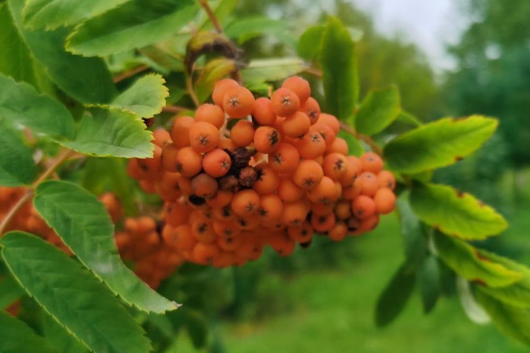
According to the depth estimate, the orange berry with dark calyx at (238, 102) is 25.5 cm from the camera.
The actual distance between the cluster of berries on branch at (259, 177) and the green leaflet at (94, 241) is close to 5.3 cm.
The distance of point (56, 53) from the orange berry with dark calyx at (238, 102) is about 6.1 cm.
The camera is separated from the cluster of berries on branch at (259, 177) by 26.6 cm.
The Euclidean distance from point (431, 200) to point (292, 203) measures 6.5 cm.
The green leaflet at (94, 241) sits 24.7 cm from the camera.
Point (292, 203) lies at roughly 27.3 cm from the camera.
